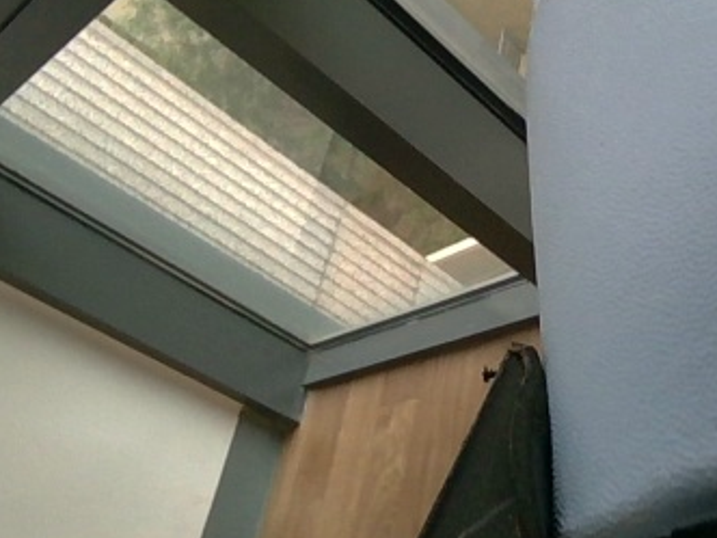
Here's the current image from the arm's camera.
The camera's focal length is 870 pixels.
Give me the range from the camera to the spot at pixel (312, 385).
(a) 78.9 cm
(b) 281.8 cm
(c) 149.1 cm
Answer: c
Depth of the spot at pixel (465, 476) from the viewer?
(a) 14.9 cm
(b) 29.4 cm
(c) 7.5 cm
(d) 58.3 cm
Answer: c
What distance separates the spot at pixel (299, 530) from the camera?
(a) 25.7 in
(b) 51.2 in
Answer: b
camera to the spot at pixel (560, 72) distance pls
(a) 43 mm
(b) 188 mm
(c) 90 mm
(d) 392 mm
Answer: c
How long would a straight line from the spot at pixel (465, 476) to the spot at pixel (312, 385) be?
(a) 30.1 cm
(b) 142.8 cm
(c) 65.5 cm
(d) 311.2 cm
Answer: b
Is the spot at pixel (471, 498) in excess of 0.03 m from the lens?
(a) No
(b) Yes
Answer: b
